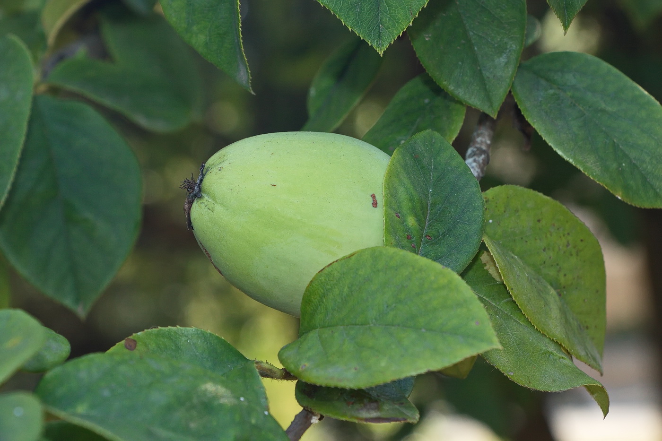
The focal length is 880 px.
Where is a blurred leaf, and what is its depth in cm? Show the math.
Pixel: (160, 399)
Opposite edges: (38, 386), (274, 420)
Size in the image = √((274 - 38)² + (420 - 386)²) = 238 px
Physical size ≈ 7.8 cm
Distance from the camera = focal length · physical size / size in the image = 880 · 7.8 / 238 = 28.8 cm
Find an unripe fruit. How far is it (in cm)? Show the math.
Pixel: (288, 209)
Opposite edges: (200, 245), (387, 163)
Size in the image = √((387 - 200)² + (245 - 163)²) = 204 px
Physical size ≈ 7.9 cm
Distance from the camera = focal length · physical size / size in the image = 880 · 7.9 / 204 = 34.1 cm
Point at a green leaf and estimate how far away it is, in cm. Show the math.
Pixel: (385, 320)
Opposite edges: (280, 350), (481, 305)
Size in the image = √((481 - 280)² + (350 - 305)²) = 206 px
Physical size ≈ 7.1 cm
Distance from the camera = focal length · physical size / size in the image = 880 · 7.1 / 206 = 30.3 cm
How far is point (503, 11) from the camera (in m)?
0.39
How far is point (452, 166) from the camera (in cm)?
35.3
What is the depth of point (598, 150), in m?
0.39
